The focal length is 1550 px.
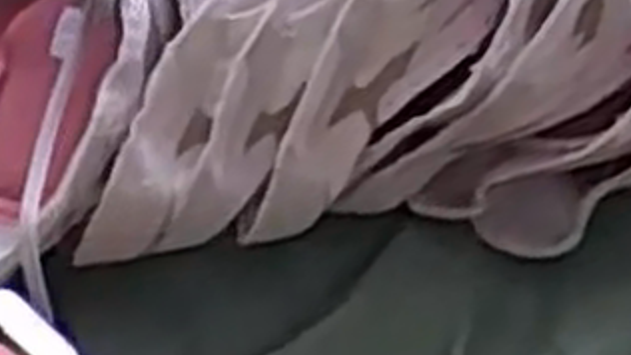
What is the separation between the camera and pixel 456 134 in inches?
28.28

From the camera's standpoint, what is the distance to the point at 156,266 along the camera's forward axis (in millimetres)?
722

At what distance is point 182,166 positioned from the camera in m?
0.671

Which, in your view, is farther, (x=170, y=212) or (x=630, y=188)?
(x=630, y=188)

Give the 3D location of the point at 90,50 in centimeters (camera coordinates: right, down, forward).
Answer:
(-9.8, -5.5, 67.1)

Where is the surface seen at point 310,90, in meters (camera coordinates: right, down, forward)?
(-0.002, -0.038, 0.682)

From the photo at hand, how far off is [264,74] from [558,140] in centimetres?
15.4

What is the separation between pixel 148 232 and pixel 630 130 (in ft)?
0.747

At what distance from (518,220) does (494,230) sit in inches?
0.48

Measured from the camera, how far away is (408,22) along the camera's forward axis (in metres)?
0.703

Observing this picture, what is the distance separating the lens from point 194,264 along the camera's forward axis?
73.1cm

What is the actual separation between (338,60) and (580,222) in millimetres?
153

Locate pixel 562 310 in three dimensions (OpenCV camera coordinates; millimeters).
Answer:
(115, 62, 753)

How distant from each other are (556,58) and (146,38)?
18.7 cm

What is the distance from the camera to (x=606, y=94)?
2.464ft

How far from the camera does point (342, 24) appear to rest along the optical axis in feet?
2.218

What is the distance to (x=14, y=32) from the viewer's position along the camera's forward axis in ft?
2.370

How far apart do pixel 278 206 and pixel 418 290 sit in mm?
94

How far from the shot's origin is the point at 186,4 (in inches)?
26.26
